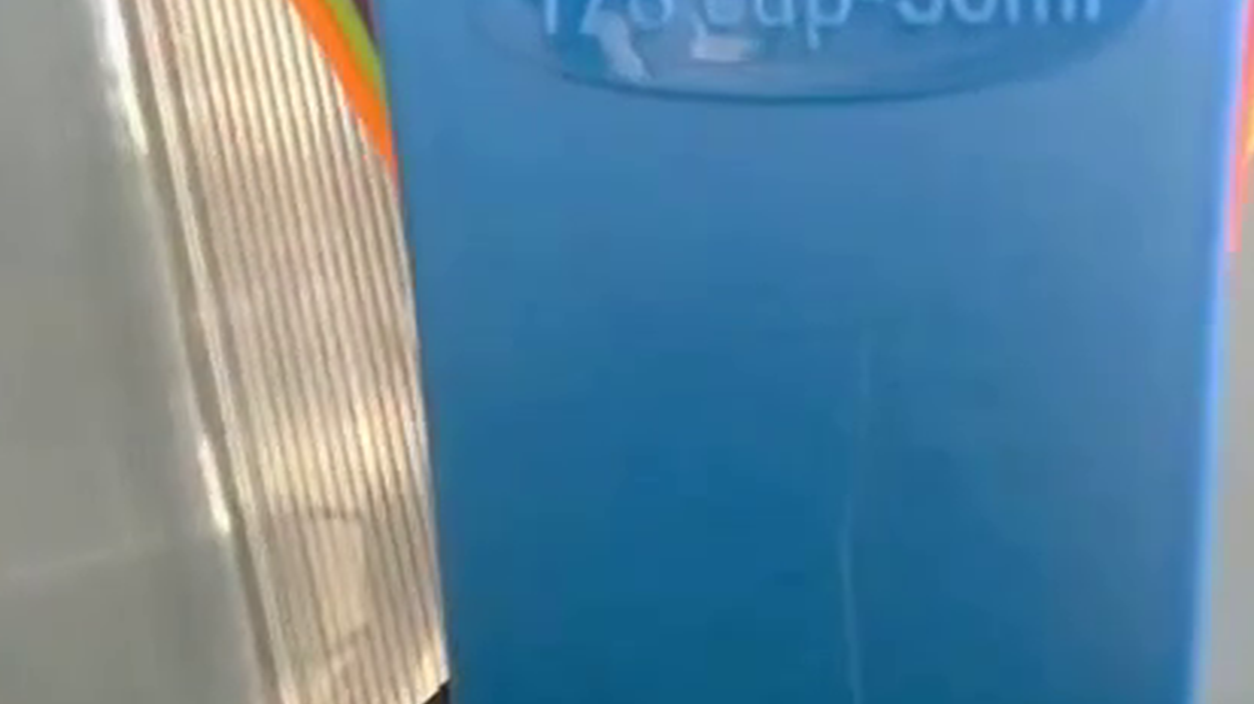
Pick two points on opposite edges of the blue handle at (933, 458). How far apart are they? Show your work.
Physical size ≈ 4.3 cm
Edges: (432, 458), (1209, 458)
Size in the image = 1209 − 432 = 777 px
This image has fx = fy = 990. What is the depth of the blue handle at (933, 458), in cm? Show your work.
Depth = focal length × physical size ÷ size in the image = 990 × 4.3 ÷ 777 = 5.5 cm
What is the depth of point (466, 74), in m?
0.052
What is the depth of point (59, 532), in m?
0.228
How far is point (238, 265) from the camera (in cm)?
22.6
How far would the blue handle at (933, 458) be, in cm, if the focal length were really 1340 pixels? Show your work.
Depth = focal length × physical size ÷ size in the image = 1340 × 4.3 ÷ 777 = 7.4 cm
